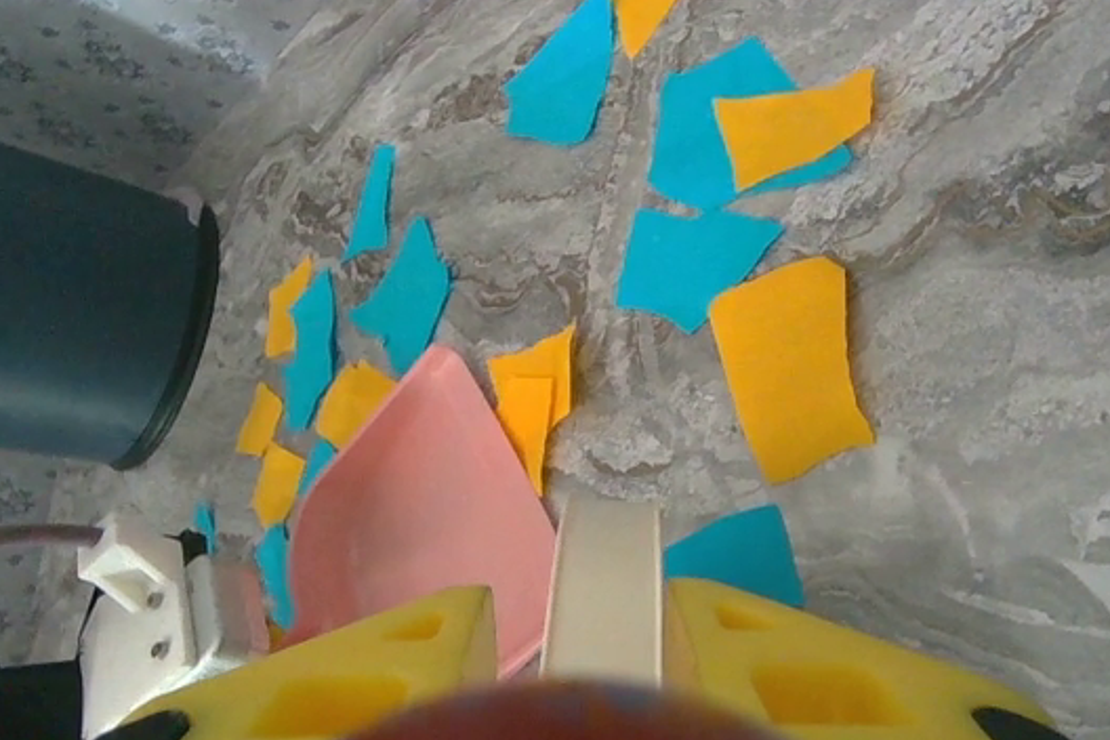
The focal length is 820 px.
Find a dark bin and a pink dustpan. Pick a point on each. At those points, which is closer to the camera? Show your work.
Dark bin: pixel (55, 286), depth ≈ 55.9 cm
Pink dustpan: pixel (425, 507), depth ≈ 36.7 cm
Compare the depths: 36.7 < 55.9
Closer to the camera: pink dustpan
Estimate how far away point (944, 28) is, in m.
0.25
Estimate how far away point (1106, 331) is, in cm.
19.8
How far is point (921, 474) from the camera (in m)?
0.22
